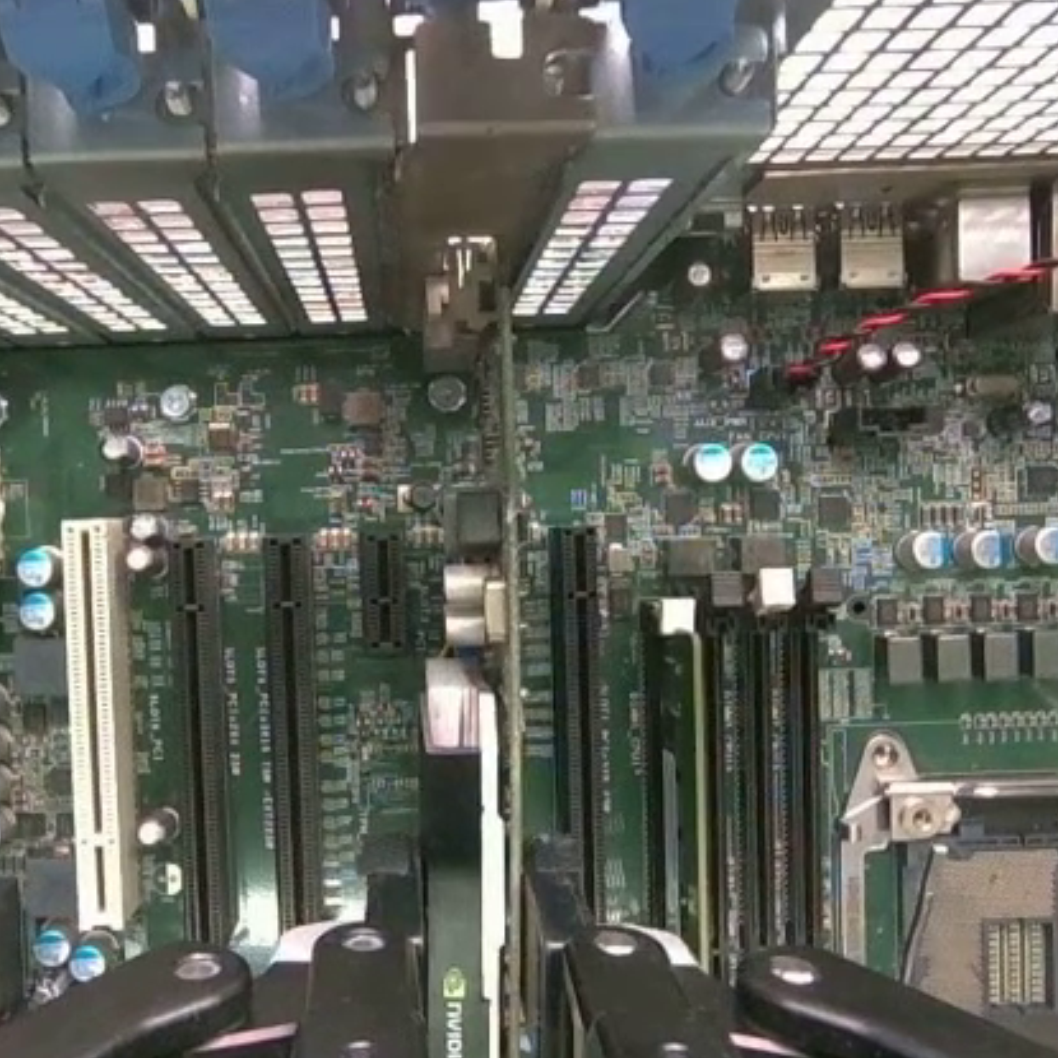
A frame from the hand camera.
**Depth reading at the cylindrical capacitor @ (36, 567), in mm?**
211 millimeters

